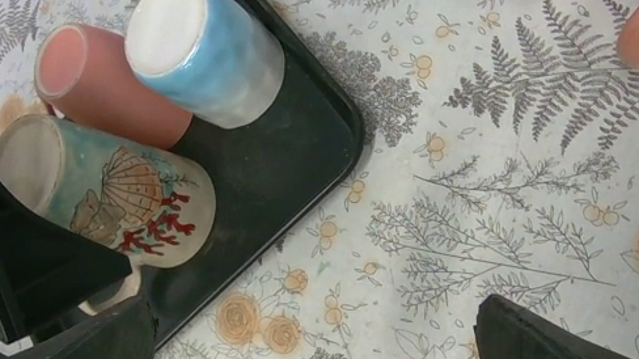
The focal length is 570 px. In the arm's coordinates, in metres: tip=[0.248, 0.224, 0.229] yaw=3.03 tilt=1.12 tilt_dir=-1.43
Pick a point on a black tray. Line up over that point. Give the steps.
Black tray: at (278, 160)
Spot straight below the gripper: (488, 327)
Gap right in the image ≈ -0.147 m
Gap up in the image ≈ 0.128 m
Image right, in the arm's axes = (cos(yaw), sin(yaw)) = (cos(3.03), sin(3.03)) = (-0.994, 0.111)
Image up, in the arm's axes = (-sin(yaw), cos(yaw)) = (-0.111, -0.994)
Move = gap right × image right + gap up × image up = -0.147 × (-0.994, 0.111) + 0.128 × (-0.111, -0.994) = (0.132, -0.144) m
Target = tip + move = (0.248, 0.224) + (0.132, -0.144) = (0.380, 0.080) m
Distance to move = √(0.132² + (-0.144)²) = 0.195 m
Already lined up (within 0.02 m)? 0.195 ≥ 0.02, so no
